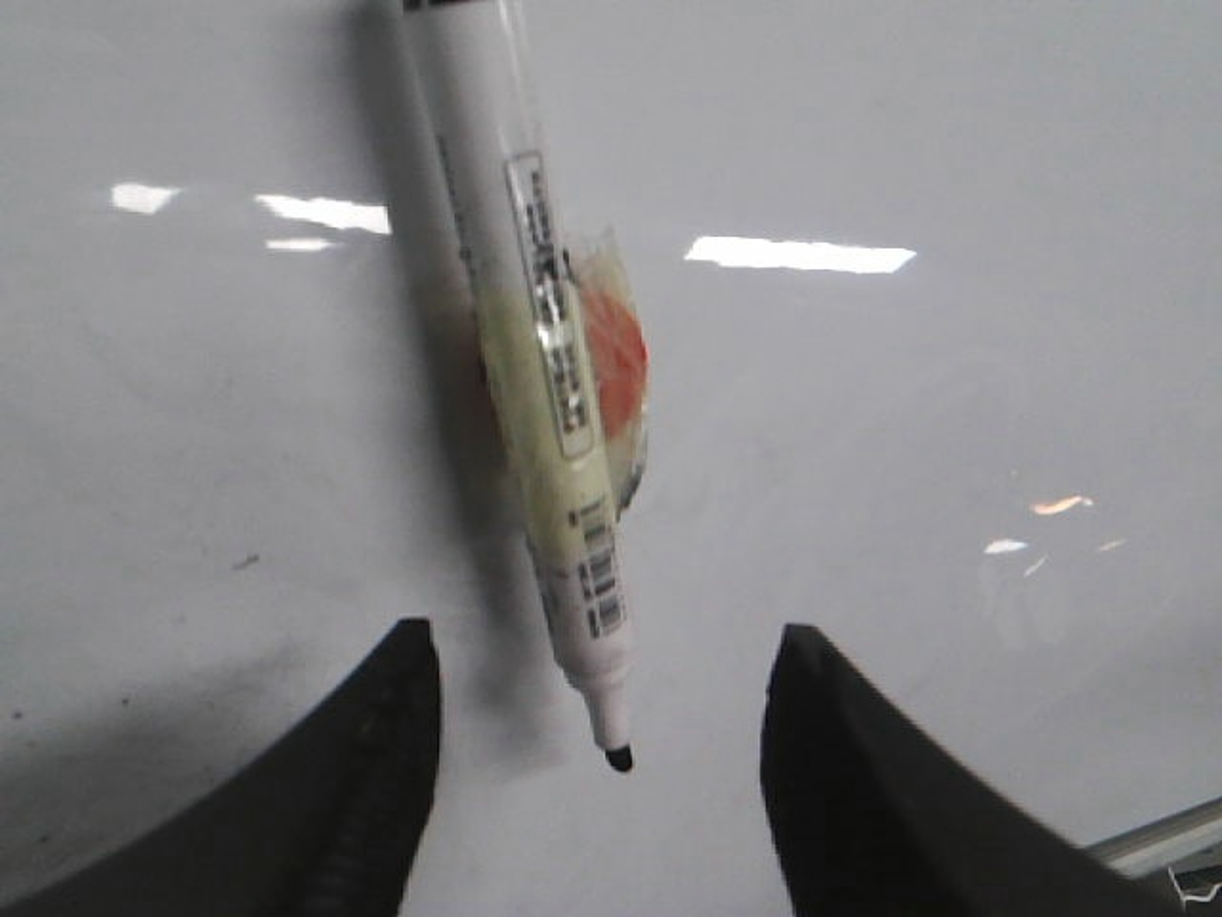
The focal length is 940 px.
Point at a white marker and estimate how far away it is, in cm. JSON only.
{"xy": [468, 56], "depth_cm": 12.2}
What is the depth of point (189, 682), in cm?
14.8
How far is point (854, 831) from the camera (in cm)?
8.5
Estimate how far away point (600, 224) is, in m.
0.16
